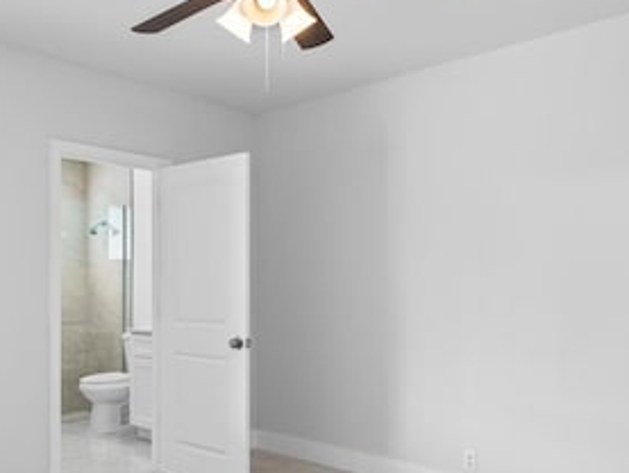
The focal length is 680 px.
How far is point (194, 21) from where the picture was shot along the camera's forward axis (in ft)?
11.8

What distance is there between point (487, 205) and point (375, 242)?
2.59 feet

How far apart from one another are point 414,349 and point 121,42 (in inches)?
102

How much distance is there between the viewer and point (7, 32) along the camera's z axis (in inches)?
142

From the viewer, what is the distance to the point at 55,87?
399 cm

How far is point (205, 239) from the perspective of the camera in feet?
14.4

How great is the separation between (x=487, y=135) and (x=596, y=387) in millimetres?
1551

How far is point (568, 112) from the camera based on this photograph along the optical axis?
13.1 ft

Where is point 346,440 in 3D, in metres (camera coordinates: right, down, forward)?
(0.21, 1.44, 4.76)

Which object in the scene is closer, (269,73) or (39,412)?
(39,412)

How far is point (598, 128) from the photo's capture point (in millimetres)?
3872

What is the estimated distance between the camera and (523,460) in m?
3.97

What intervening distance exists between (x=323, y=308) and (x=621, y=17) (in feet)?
8.09

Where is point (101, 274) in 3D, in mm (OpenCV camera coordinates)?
(-2174, 378, 6671)

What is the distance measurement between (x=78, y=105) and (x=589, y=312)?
315 cm

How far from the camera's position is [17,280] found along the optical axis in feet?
12.1

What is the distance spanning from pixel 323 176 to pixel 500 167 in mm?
1304

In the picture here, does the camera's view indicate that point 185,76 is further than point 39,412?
Yes

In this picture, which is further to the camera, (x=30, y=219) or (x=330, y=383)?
(x=330, y=383)

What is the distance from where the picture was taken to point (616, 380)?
371cm

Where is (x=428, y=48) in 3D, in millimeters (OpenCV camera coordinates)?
(625, -1063, 4180)
